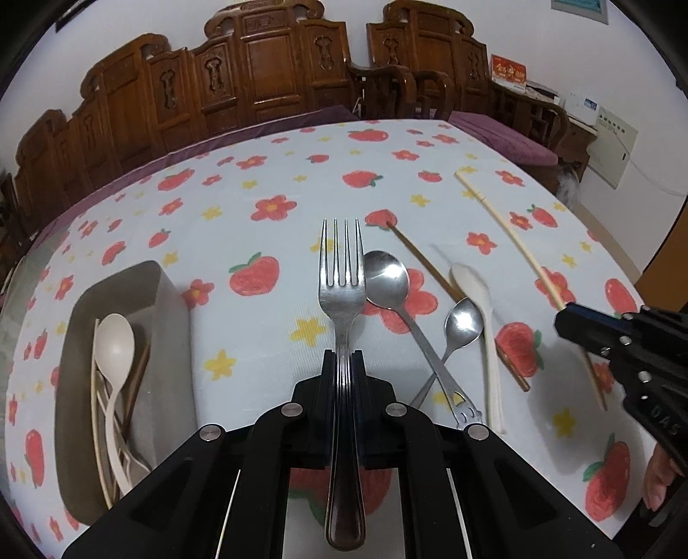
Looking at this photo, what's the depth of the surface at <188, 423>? 0.139 meters
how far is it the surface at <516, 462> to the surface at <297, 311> 0.182 meters
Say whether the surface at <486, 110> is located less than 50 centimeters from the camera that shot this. no
